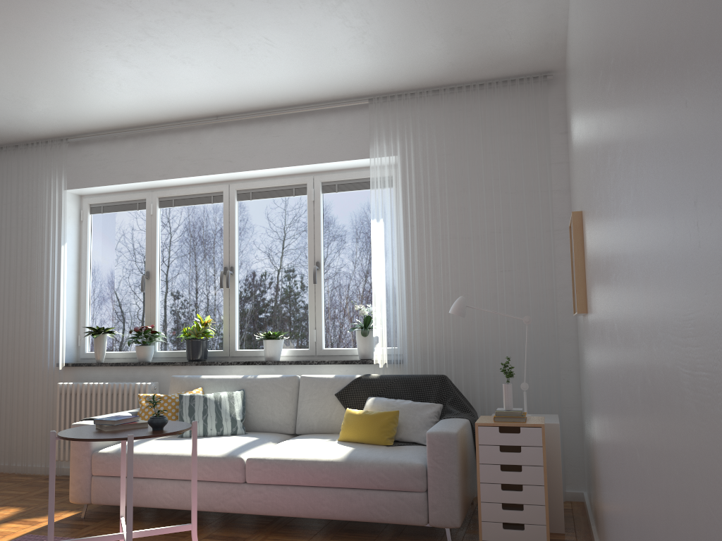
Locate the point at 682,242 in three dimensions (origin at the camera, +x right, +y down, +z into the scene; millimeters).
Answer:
(483, -58, 941)

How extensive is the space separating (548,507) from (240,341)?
2889 mm

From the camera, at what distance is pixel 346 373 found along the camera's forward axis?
4632 millimetres

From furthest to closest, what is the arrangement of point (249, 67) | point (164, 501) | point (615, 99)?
point (249, 67)
point (164, 501)
point (615, 99)

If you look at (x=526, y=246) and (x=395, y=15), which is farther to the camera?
(x=526, y=246)

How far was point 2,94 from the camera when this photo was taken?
178 inches

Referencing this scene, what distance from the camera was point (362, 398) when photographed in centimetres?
417

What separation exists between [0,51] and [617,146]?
3809mm

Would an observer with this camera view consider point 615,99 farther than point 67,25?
No

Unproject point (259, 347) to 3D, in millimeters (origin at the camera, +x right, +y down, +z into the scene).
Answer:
(-829, 543, 5124)

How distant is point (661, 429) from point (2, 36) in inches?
160

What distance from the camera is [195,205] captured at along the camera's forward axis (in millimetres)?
5393

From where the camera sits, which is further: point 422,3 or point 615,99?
point 422,3

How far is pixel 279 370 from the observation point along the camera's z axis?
478 cm

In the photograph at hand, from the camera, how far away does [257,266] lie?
5.19 m

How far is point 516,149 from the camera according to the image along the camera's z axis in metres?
4.34

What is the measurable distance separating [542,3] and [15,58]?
10.6 ft

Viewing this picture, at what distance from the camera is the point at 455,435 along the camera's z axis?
3266 mm

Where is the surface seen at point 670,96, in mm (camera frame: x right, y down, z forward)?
(483, -288, 976)

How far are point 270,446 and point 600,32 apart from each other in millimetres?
3023

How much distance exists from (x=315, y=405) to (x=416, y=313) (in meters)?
0.95

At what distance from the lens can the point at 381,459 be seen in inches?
133

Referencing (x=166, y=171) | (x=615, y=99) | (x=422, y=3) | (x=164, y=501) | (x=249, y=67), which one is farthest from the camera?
(x=166, y=171)
